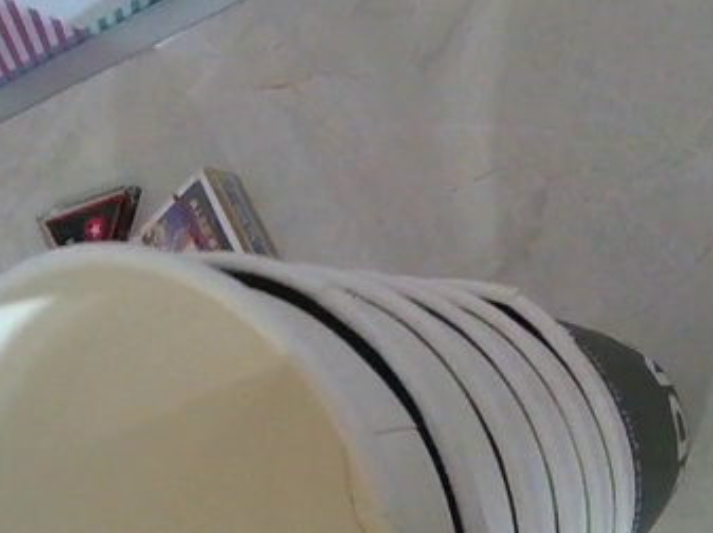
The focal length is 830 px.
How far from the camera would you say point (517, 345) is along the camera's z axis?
137mm

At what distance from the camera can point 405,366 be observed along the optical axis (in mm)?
96

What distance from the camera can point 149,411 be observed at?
13.7 cm

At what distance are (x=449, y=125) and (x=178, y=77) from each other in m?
0.145

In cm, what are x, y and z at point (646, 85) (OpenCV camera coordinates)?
(9.3, -5.8, 26.3)

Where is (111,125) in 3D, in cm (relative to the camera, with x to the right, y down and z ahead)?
(-11.7, -6.7, 41.2)

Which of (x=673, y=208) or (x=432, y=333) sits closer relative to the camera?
(x=432, y=333)

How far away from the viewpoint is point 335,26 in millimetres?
338

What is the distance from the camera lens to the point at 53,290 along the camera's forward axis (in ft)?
0.370

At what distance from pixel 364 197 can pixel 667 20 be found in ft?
0.407

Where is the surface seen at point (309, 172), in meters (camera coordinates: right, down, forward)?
(-0.018, -0.037, 0.339)

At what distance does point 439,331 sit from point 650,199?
0.170 meters

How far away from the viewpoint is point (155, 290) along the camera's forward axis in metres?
0.113

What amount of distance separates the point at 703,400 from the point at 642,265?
0.152 feet

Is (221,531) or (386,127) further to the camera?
(386,127)

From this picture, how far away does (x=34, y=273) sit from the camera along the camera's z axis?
0.107 m

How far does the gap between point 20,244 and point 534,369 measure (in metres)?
0.375

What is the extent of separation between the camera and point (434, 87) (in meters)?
0.309

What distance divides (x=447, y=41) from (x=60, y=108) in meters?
0.223

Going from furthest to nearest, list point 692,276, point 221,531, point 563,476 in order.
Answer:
point 692,276
point 221,531
point 563,476

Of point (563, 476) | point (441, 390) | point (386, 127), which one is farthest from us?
point (386, 127)

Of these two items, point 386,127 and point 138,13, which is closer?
point 386,127

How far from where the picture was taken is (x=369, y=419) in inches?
3.30
